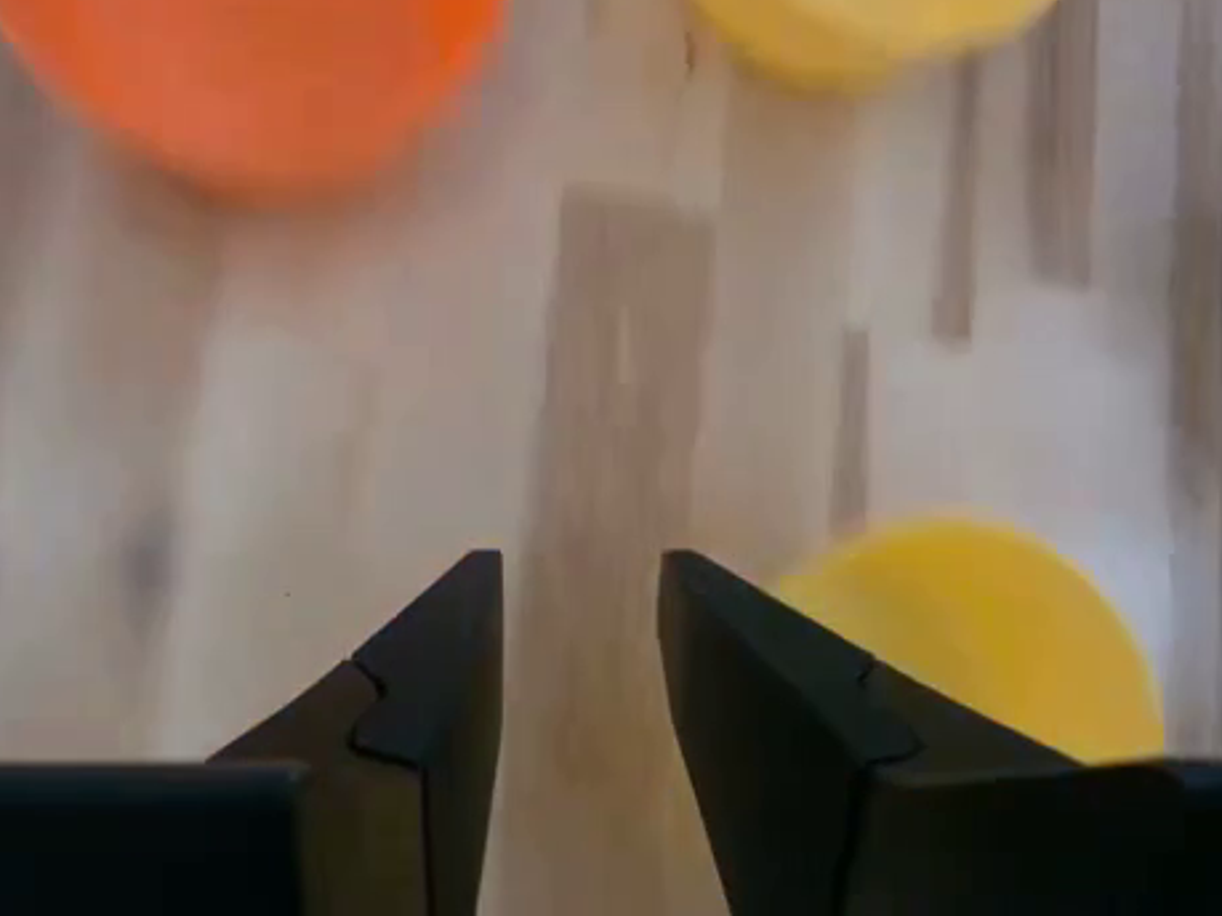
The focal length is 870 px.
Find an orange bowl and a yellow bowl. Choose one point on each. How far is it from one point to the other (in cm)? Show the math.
Orange bowl: pixel (270, 67), depth ≈ 23.0 cm
Yellow bowl: pixel (949, 595), depth ≈ 25.1 cm
Offset across the image ≈ 24.1 cm
Depth offset = 25.1 − 23.0 = 2.1 cm
Straight-line distance = √(offset across the image² + depth offset²) = √(24.1² + 2.1²) = 24.2 cm
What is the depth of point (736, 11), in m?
0.25
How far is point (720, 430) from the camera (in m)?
0.26
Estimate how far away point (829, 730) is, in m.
0.06
